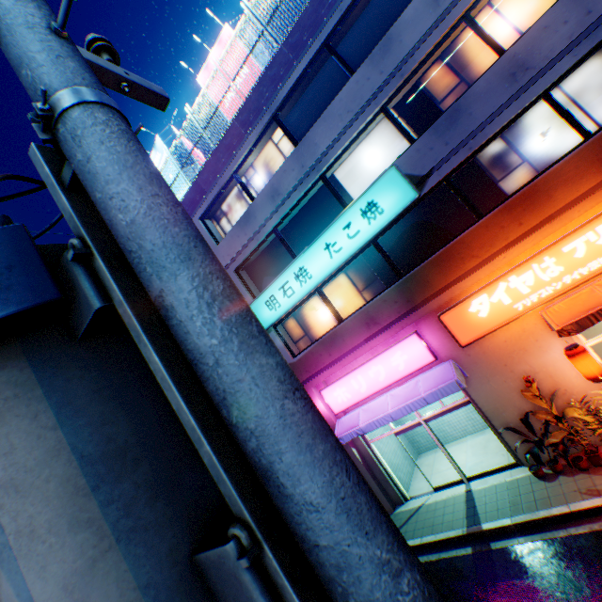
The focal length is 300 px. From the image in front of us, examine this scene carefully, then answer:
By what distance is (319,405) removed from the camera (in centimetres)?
1212

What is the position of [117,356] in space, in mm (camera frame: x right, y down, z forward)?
(-647, 194, 1059)

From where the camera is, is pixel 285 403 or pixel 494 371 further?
pixel 494 371

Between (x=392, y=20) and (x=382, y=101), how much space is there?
258cm

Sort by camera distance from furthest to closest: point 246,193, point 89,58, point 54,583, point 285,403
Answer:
point 246,193 > point 89,58 > point 54,583 > point 285,403

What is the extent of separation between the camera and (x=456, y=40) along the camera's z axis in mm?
8562

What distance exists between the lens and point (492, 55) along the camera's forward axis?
8.23 metres

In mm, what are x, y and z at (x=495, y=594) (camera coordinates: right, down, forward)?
(4310, 6523, 6680)

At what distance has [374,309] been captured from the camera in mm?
10359

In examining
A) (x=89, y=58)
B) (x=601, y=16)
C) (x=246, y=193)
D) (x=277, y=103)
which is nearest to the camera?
(x=89, y=58)

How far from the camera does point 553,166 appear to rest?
296 inches

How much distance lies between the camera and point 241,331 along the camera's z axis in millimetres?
710

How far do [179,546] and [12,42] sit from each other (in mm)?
1554

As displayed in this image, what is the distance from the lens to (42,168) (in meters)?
1.03

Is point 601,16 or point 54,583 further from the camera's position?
point 601,16

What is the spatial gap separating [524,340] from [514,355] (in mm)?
488

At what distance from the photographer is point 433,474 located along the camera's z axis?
11750 mm

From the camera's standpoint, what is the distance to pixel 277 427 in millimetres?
651

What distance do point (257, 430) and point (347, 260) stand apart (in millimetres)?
10117

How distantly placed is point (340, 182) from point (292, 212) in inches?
84.5

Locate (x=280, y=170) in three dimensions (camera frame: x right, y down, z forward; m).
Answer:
(-0.76, -4.88, 11.28)

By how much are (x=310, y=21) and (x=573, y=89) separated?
26.0 ft

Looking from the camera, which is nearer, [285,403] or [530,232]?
[285,403]
